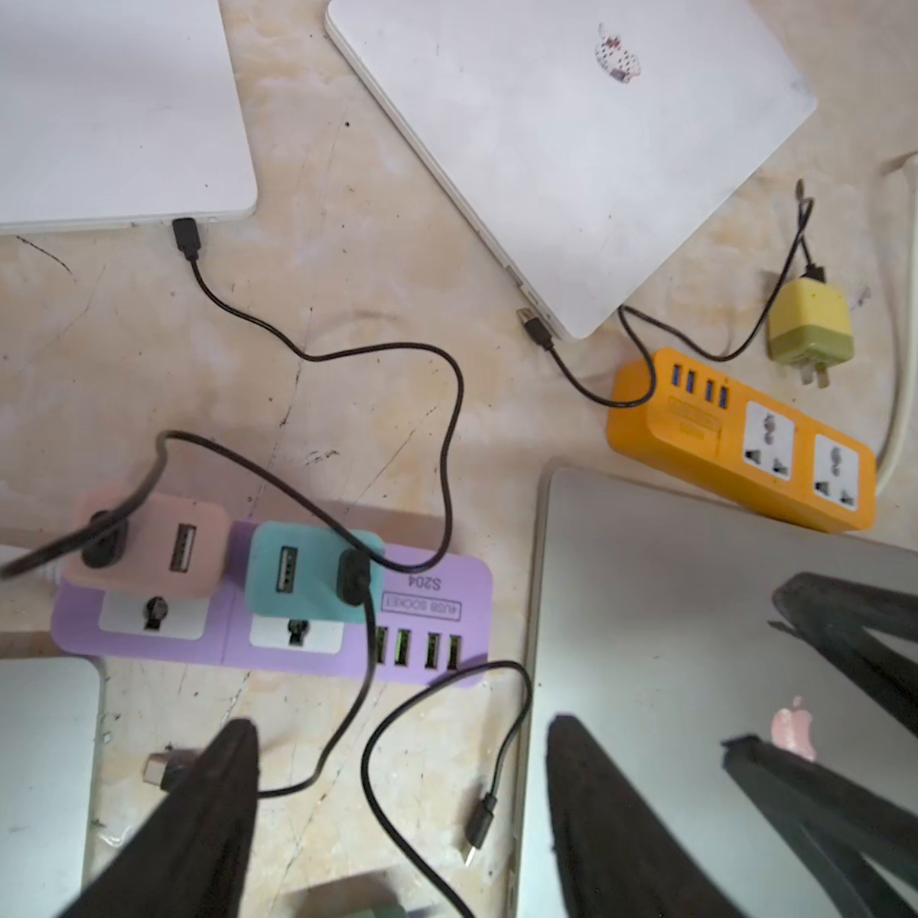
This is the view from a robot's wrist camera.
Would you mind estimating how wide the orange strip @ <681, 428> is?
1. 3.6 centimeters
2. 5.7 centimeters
2
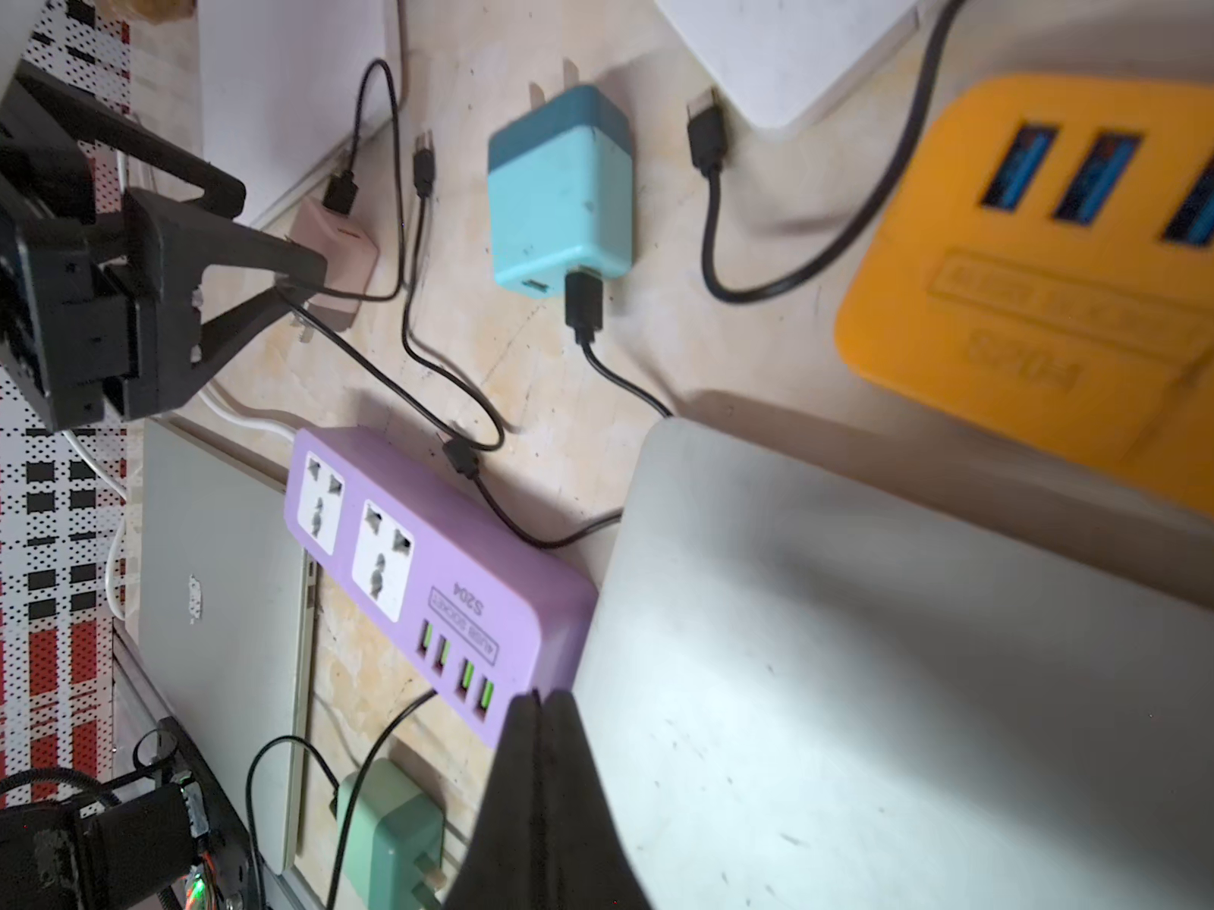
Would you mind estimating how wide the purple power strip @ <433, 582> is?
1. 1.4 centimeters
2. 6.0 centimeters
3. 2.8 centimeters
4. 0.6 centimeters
2
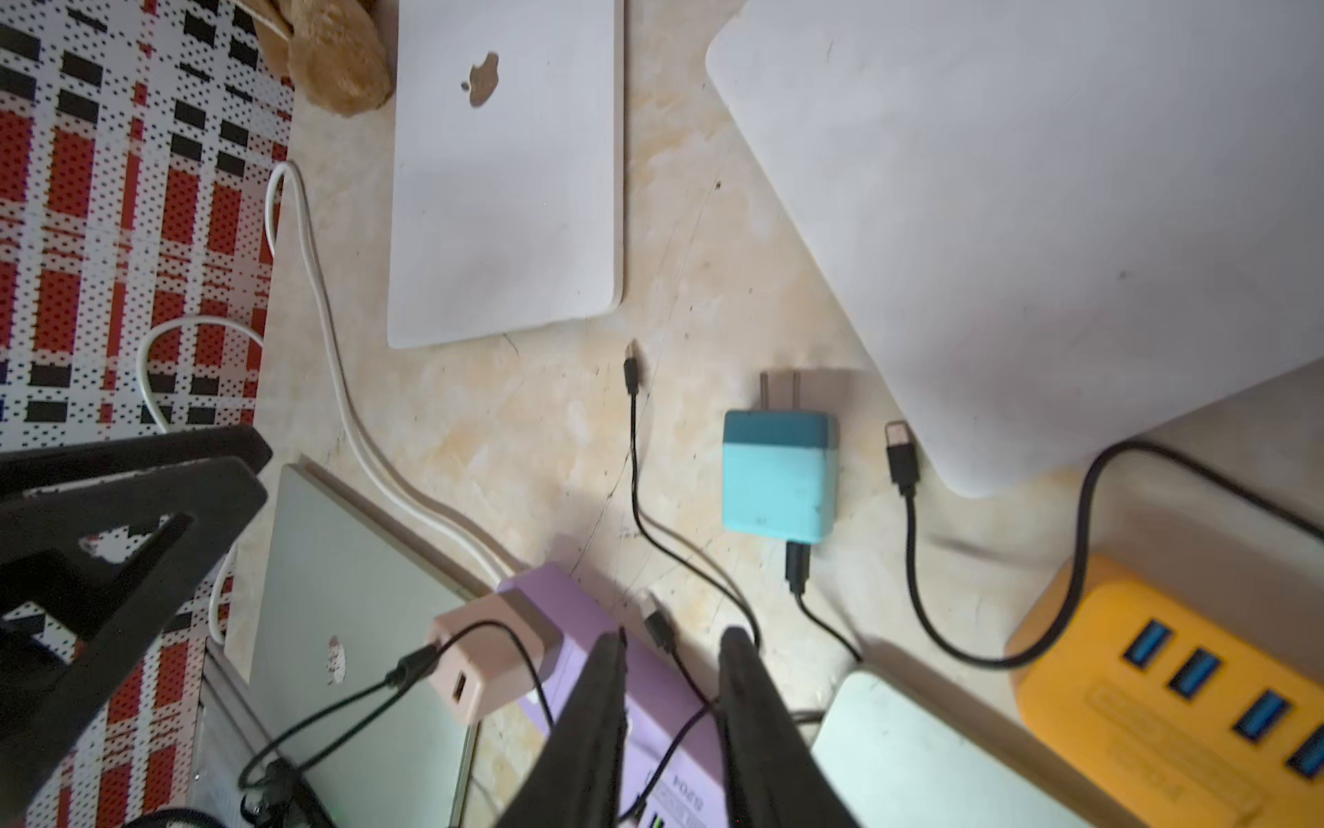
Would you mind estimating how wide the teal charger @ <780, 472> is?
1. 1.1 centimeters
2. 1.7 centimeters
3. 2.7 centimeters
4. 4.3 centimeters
4
